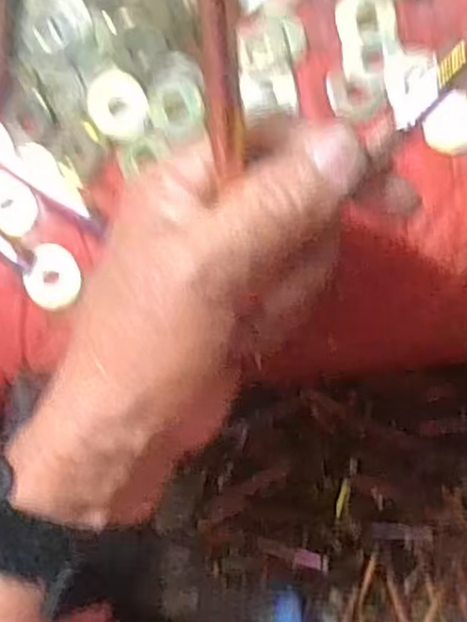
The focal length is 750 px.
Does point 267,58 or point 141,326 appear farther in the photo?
point 267,58

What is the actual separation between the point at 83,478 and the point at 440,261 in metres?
0.150

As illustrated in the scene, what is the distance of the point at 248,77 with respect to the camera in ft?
0.931

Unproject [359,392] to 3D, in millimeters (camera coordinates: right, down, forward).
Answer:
(106, 69, 622)

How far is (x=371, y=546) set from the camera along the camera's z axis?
635mm

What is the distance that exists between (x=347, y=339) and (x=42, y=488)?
0.130 metres

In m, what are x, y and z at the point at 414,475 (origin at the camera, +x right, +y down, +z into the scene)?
(0.152, 0.139, 0.619)

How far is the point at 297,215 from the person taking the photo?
8.14 inches

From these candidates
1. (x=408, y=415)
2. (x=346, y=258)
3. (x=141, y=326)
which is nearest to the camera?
(x=141, y=326)

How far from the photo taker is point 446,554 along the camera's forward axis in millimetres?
629

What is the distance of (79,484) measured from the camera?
0.222 m

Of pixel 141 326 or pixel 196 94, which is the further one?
pixel 196 94

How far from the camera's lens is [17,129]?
0.992 feet

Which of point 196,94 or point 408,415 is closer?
point 196,94

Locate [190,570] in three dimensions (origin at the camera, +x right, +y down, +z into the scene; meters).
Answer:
(-0.043, 0.260, 0.740)

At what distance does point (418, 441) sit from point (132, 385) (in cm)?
45.3

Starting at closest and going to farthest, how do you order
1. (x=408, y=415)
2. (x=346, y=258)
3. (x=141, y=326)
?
(x=141, y=326) → (x=346, y=258) → (x=408, y=415)

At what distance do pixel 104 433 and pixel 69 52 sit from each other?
156 millimetres

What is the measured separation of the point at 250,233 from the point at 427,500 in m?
0.479

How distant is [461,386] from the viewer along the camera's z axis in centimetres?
60.4

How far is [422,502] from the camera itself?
619 millimetres

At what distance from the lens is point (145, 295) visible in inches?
8.09

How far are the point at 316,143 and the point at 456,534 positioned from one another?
19.72 inches
